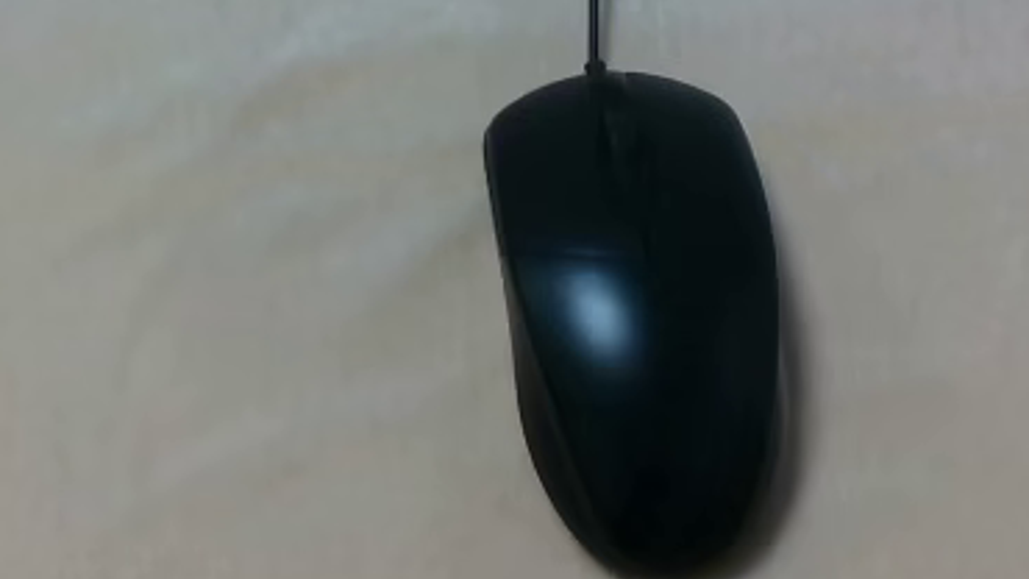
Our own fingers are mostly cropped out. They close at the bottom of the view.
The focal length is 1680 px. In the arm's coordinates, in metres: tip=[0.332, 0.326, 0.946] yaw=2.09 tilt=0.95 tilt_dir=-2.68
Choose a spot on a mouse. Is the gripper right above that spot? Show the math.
Mouse: pixel (638, 310)
Where the gripper would land: below the picture
Gap right in the picture ≈ 0.052 m
Gap up in the picture ≈ 0.109 m
Picture right, in the arm's axes = (cos(yaw), sin(yaw)) = (cos(2.09), sin(2.09)) = (-0.496, 0.868)
Picture up, in the arm's axes = (-sin(yaw), cos(yaw)) = (-0.868, -0.496)
Move = gap right · picture right + gap up · picture up = 0.052 · (-0.496, 0.868) + 0.109 · (-0.868, -0.496) = (-0.120, -0.009) m
Goal = tip + move = (0.332, 0.326) + (-0.120, -0.009) = (0.212, 0.317) m
Distance to move = √((-0.120)² + (-0.009)²) = 0.120 m
Lined up (within 0.02 m)? 0.120 ≥ 0.02, so no
